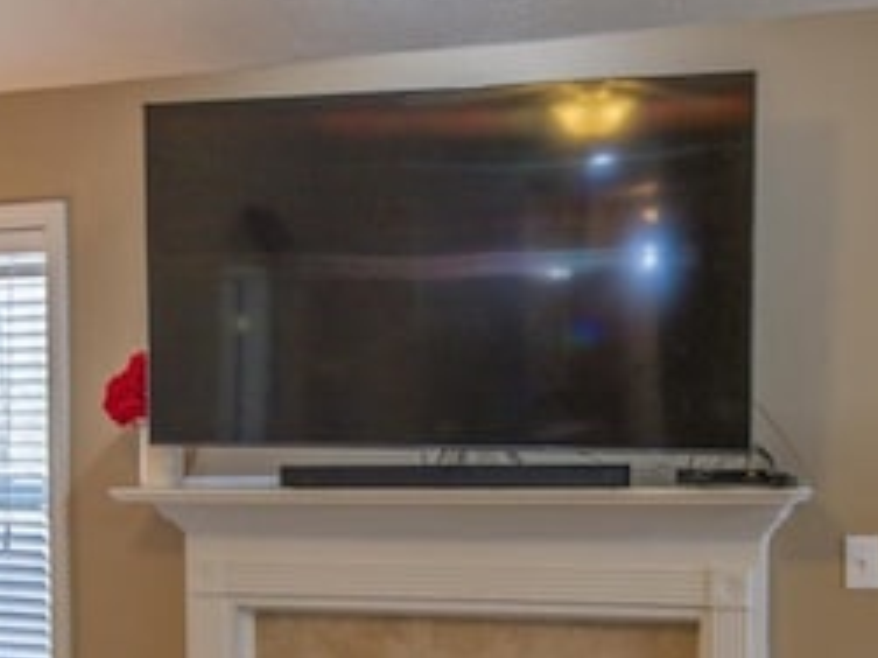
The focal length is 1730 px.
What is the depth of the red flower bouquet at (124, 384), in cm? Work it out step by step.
Opposite edges: (133, 351), (132, 427)
True span ≈ 19.3 cm
Span in the image = sqrt((133 - 132)^2 + (427 - 351)^2) = 76 px
Depth = focal length * true span / span in the image = 1730 * 19.3 / 76 = 439.3 cm
